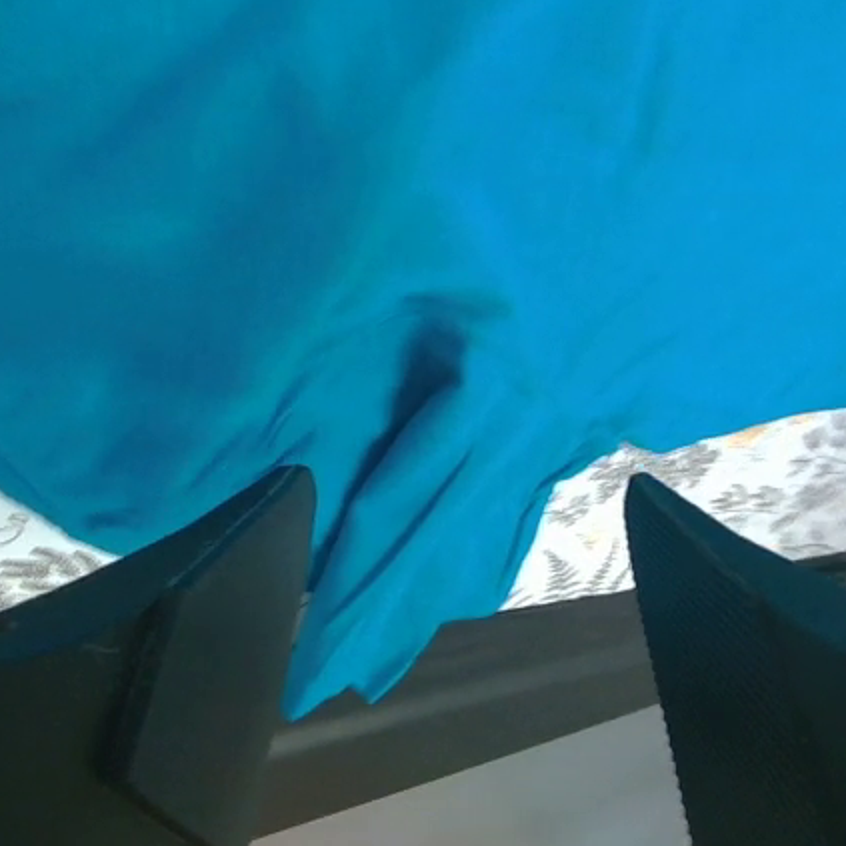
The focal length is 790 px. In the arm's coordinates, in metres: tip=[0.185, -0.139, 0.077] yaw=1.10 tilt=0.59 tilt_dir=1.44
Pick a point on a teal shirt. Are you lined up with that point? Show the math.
Teal shirt: at (419, 203)
Where the gripper would land: (335, 336)
Gap right in the image ≈ 0.022 m
Gap up in the image ≈ 0.029 m
Image right, in the arm's axes = (cos(yaw), sin(yaw)) = (cos(1.10), sin(1.10)) = (0.454, 0.891)
Image up, in the arm's axes = (-sin(yaw), cos(yaw)) = (-0.891, 0.454)
Move = gap right × image right + gap up × image up = 0.022 × (0.454, 0.891) + 0.029 × (-0.891, 0.454) = (-0.016, 0.033) m
Target = tip + move = (0.185, -0.139) + (-0.016, 0.033) = (0.169, -0.106) m
Distance to move = √((-0.016)² + 0.033²) = 0.037 m
Lined up (within 0.02 m)? 0.037 ≥ 0.02, so no
